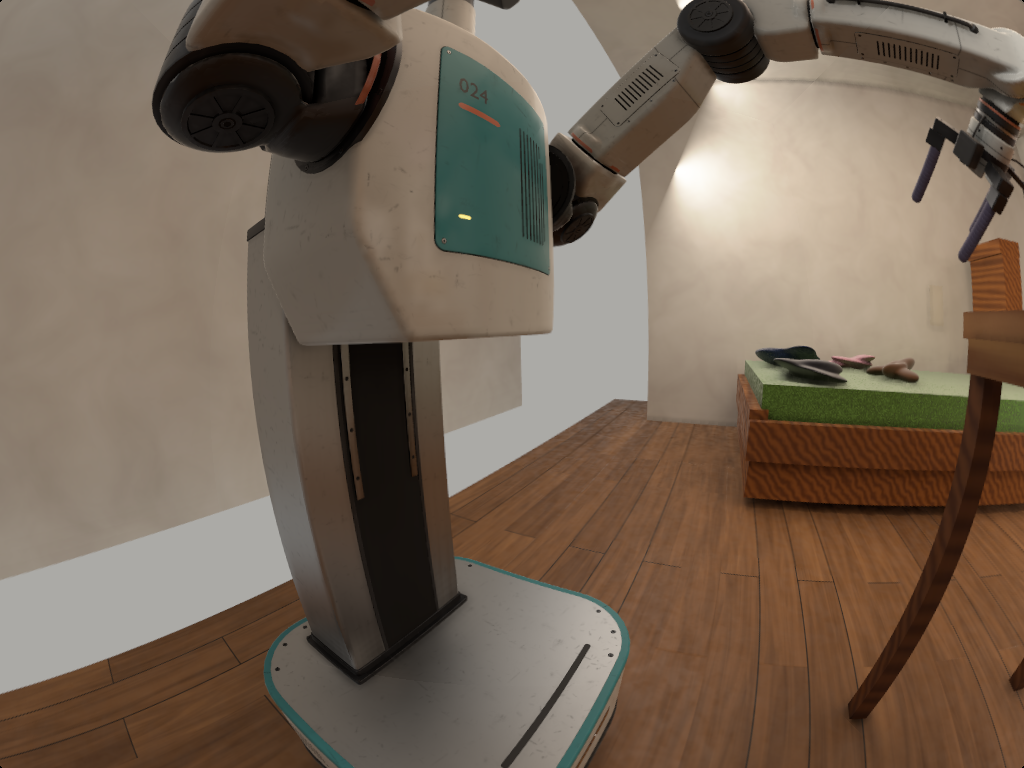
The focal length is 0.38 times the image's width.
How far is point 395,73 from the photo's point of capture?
188mm

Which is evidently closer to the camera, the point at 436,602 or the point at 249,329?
the point at 249,329

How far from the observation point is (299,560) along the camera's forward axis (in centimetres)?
41.4

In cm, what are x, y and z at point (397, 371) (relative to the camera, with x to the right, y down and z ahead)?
(-14.7, -1.6, 48.0)

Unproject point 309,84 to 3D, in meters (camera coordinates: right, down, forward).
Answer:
(-0.123, -0.182, 0.160)

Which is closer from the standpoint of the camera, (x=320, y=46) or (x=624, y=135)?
(x=320, y=46)

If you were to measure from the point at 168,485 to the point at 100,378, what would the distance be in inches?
21.02

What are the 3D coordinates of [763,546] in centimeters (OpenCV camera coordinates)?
(87.2, 56.3, 105.3)

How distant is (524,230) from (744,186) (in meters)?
2.897

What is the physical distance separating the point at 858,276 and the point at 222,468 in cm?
401.0

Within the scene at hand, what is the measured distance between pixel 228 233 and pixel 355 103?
1690 mm

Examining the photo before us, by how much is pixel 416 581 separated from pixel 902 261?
11.249 ft

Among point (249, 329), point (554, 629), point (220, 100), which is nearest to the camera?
point (220, 100)

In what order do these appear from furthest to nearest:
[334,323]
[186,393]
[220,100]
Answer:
[186,393] > [334,323] > [220,100]

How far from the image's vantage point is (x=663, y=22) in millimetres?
1581

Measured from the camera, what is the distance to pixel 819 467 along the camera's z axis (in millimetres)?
1164

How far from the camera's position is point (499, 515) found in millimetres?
1482

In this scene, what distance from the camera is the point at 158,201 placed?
98.1 centimetres

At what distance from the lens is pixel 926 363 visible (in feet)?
5.422

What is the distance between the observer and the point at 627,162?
0.459 meters

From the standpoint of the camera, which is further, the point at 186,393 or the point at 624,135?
the point at 186,393

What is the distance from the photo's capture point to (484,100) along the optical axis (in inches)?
10.82

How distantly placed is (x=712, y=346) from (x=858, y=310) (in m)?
1.222
